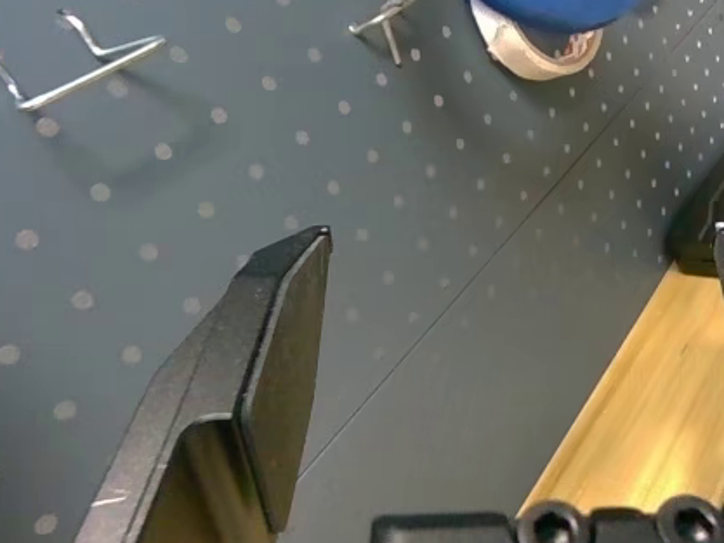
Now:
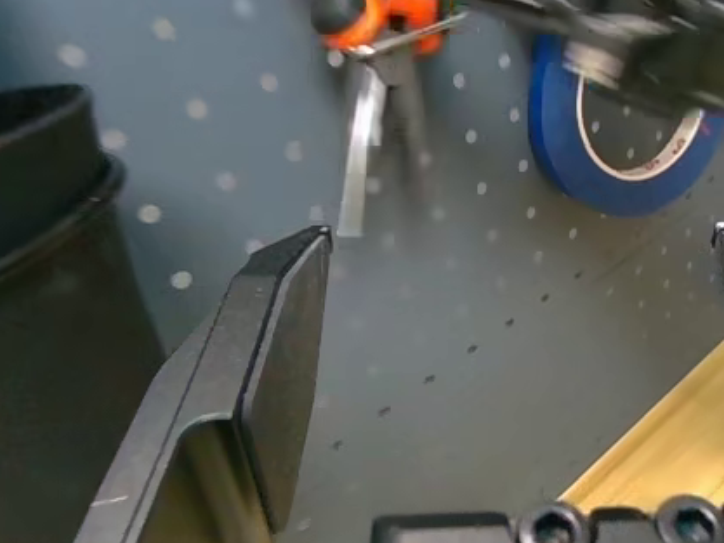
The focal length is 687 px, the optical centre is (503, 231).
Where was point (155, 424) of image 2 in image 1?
on the gripper
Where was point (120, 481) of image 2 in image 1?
on the gripper
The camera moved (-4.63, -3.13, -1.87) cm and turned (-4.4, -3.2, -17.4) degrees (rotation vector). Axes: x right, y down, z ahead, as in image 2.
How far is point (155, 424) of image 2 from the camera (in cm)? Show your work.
Match in image 1: it moves with the camera, so can't triangulate
Depth by eye: about 7.7 cm
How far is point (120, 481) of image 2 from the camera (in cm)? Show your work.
Match in image 1: it moves with the camera, so can't triangulate
Depth by eye: about 7.0 cm
